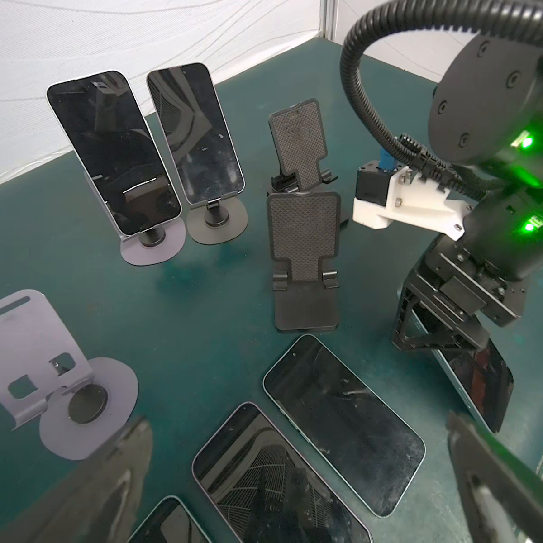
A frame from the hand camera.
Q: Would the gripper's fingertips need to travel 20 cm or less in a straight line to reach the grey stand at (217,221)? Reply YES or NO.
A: NO.
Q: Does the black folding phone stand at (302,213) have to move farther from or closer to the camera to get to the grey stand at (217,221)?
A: farther
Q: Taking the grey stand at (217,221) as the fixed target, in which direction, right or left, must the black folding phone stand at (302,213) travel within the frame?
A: left
